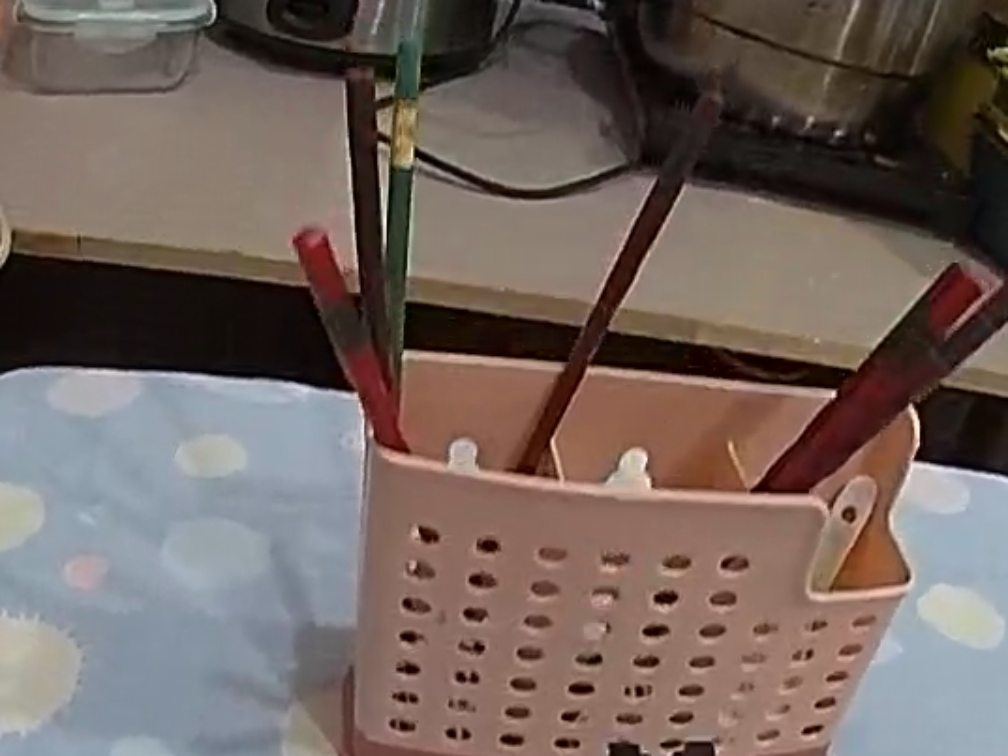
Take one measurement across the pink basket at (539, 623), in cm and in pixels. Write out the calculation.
Real size ≈ 17.7 cm
Opposite edges: (360, 571), (890, 617)
Size in the image = √((890 − 360)² + (617 − 571)²) = 532 px
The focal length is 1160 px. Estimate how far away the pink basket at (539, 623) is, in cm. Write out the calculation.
Depth = focal length × real size / size in the image = 1160 × 17.7 / 532 = 38.6 cm
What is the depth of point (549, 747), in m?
0.39
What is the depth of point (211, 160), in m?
0.69
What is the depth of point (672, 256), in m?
0.73
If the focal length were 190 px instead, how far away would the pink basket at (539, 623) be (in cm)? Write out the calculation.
Depth = focal length × real size / size in the image = 190 × 17.7 / 532 = 6.3 cm
